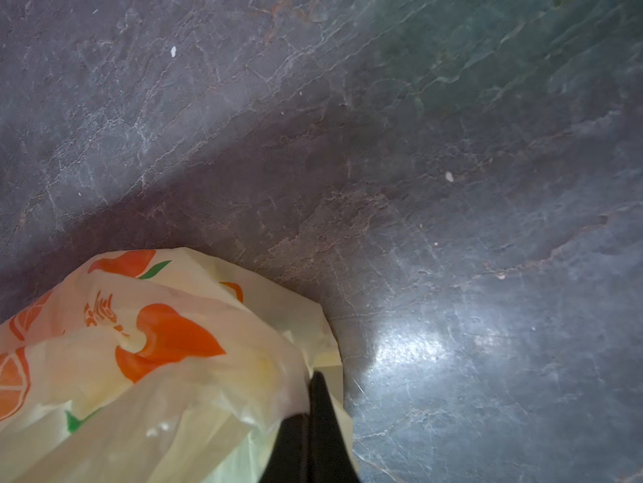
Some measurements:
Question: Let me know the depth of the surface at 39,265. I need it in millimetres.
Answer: Looks like 297 millimetres.

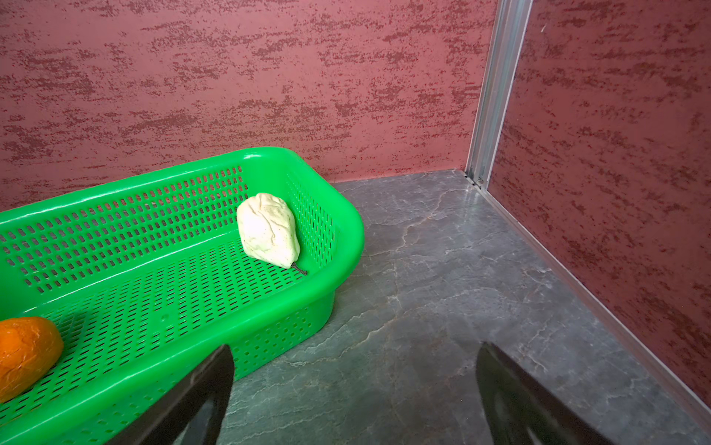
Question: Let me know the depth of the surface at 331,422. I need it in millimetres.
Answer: Looks like 178 millimetres.

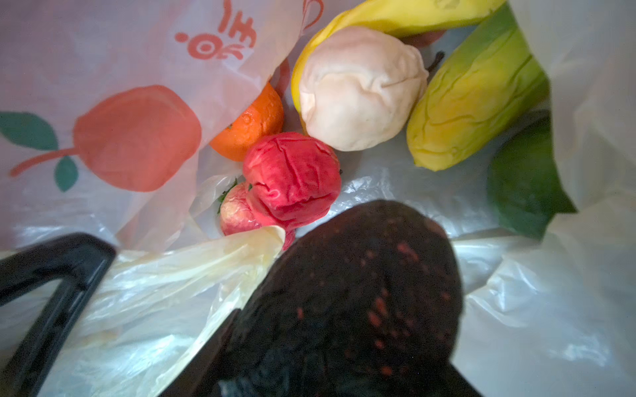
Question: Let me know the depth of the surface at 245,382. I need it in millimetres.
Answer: Looks like 59 millimetres.

